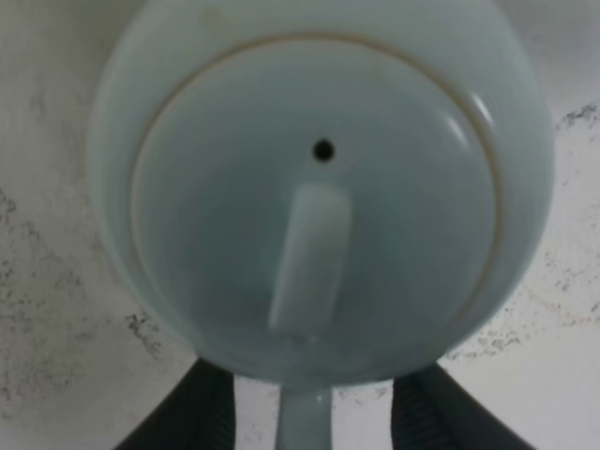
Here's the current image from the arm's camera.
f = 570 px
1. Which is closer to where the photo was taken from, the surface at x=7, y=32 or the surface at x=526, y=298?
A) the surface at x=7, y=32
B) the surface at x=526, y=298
A)
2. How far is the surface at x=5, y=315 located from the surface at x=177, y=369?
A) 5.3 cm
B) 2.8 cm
A)
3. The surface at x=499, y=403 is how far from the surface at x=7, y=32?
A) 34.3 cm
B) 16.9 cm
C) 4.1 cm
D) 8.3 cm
B)
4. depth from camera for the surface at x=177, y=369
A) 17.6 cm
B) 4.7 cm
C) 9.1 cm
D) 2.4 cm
A)
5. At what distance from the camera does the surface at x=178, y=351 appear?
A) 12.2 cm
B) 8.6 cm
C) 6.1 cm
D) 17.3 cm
D)
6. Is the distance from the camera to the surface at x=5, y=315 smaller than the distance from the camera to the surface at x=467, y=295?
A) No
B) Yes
A)
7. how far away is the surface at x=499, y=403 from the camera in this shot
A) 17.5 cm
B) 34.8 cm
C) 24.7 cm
A)
